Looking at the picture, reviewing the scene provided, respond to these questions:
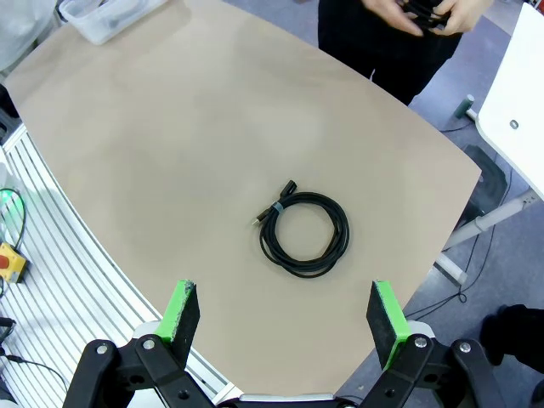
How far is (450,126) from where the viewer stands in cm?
160.2

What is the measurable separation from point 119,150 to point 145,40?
1.073ft

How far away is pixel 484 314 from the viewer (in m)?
1.23

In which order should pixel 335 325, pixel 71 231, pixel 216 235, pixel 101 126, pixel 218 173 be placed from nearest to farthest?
pixel 335 325 < pixel 216 235 < pixel 218 173 < pixel 101 126 < pixel 71 231

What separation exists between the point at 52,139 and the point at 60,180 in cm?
12.1

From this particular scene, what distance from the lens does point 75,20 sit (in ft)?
1.76

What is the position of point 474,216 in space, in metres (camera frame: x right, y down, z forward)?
(0.792, 0.017, 1.024)

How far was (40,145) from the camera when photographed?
1.804 feet

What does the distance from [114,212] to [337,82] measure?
1.646ft

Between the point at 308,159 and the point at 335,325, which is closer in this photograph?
the point at 335,325

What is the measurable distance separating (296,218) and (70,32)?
0.88 m

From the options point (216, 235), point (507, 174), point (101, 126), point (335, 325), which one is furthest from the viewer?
point (507, 174)

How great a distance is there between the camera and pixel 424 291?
127.6 cm

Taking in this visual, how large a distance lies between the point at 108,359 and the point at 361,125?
0.56 meters

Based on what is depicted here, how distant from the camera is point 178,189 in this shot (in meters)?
0.51

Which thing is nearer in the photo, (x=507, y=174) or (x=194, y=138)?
(x=194, y=138)

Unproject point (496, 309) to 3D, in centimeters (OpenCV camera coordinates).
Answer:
(115.6, 50.4, 122.8)

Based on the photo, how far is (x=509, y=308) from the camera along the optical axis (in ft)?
3.70

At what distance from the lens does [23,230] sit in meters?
0.64

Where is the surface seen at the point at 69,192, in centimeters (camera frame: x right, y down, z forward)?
(-39.8, -3.8, 51.3)

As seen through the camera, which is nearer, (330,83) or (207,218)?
(207,218)

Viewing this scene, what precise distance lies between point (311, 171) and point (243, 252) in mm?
179

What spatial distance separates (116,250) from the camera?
0.48 m
